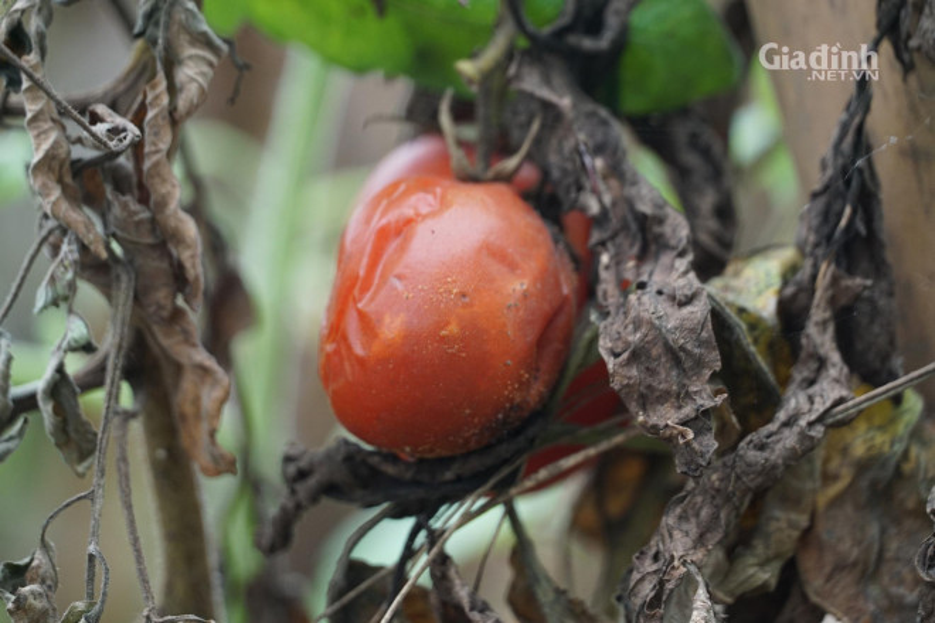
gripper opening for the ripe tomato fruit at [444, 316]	5.1 cm.
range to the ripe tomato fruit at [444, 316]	31.3 cm.
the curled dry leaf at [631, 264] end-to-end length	9.5 cm.
